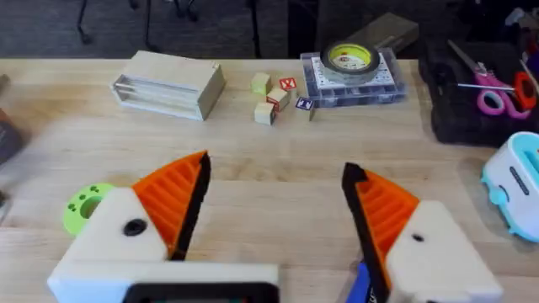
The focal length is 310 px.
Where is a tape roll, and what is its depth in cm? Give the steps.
Location: (350, 59)
Edge pixels: (321, 57), (377, 66)
Span in the image = sqrt((377 - 321)^2 + (66 - 57)^2) = 57 px
Actual span: about 10.5 cm
Depth = focal length * actual span / span in the image = 310 * 10.5 / 57 = 57.1 cm
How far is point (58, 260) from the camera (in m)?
0.439
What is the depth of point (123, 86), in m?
0.593
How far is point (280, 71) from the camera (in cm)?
66.8
